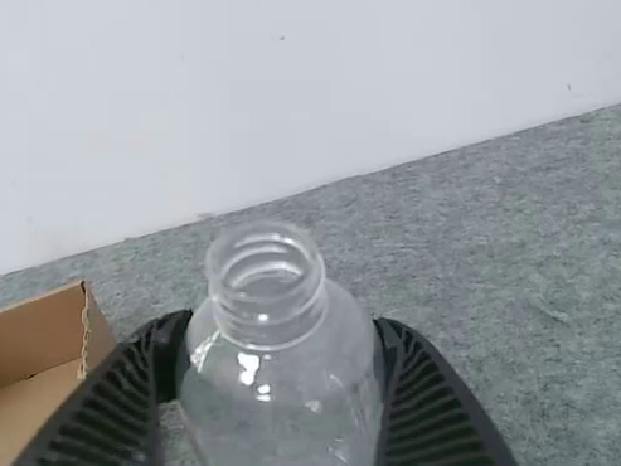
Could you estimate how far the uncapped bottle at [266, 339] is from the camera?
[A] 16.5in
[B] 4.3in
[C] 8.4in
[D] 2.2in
B
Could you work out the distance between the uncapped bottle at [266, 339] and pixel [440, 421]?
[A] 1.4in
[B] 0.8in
A
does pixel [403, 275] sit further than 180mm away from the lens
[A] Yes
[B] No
A
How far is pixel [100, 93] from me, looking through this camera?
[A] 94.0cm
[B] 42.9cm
B
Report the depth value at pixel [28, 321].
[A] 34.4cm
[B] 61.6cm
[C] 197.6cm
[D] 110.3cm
A
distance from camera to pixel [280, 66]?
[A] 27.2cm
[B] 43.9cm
B
